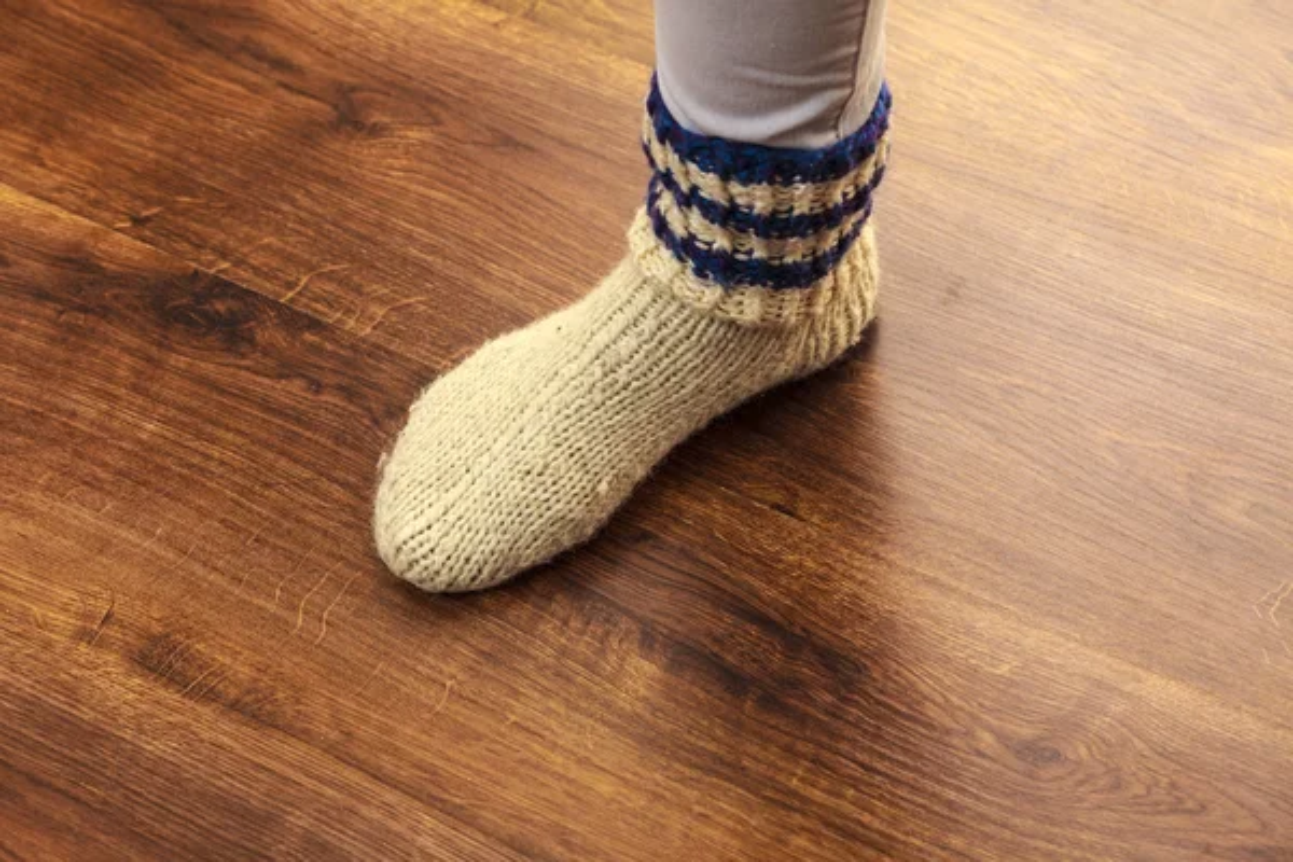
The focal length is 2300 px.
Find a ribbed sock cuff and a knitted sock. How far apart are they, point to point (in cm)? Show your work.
Ribbed sock cuff: at (757, 214), depth ≈ 85.3 cm
Knitted sock: at (638, 354), depth ≈ 93.4 cm
Offset in the image plane ≈ 6.6 cm
Depth offset = 93.4 - 85.3 = 8.1 cm
Total distance = √(offset in the image plane² + depth offset²) = √(6.6² + 8.1²) = 10.4 cm
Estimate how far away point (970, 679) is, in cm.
91.2
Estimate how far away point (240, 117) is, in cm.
109.6
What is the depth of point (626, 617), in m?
0.928
